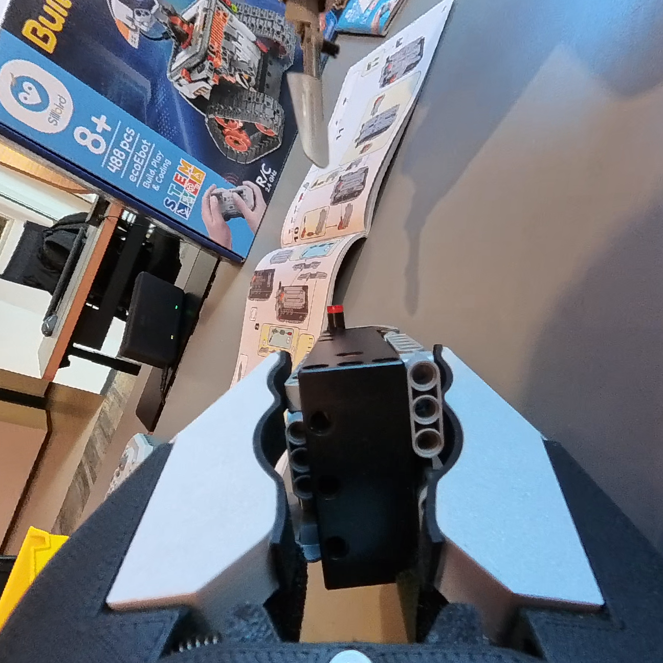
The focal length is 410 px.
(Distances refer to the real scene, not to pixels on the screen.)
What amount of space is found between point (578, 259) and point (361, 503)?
0.439ft

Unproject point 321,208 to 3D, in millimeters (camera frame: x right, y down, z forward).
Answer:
(-6, -93, 345)

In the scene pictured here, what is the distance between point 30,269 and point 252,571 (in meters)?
2.65

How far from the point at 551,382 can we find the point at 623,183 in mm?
83

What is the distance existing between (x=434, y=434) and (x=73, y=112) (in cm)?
40.3

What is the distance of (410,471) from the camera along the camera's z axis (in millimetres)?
99

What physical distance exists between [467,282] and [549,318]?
5.1 cm

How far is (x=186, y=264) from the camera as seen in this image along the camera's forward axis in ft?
2.19

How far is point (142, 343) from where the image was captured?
51.0 centimetres

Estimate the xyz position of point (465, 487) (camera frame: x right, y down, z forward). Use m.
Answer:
(0.026, 0.031, 0.075)

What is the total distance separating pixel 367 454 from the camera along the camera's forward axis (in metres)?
0.10

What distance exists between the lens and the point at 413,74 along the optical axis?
32.4 cm

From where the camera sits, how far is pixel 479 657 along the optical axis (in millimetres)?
45

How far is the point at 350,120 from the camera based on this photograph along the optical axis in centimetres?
38.1

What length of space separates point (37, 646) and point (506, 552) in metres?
0.07

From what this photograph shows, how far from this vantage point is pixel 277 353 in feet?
0.43

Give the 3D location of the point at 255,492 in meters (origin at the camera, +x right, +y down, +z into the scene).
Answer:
(-0.014, 0.032, 0.078)

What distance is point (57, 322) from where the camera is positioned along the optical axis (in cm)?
172.9
